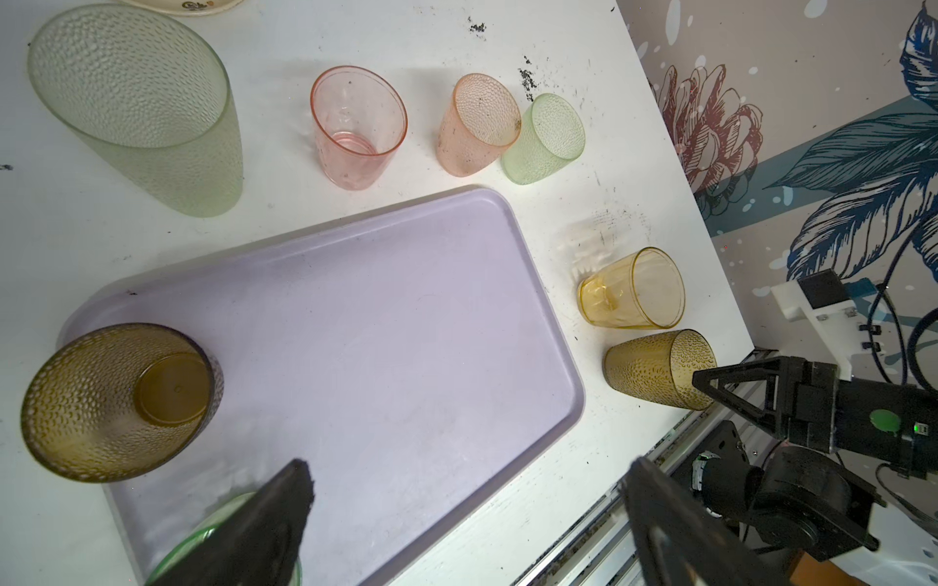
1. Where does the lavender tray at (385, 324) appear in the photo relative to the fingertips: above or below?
above
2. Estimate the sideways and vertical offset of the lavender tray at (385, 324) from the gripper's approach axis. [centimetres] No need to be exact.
8 cm to the left; 8 cm down
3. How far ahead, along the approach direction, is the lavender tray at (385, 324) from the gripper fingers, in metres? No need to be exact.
~0.20 m
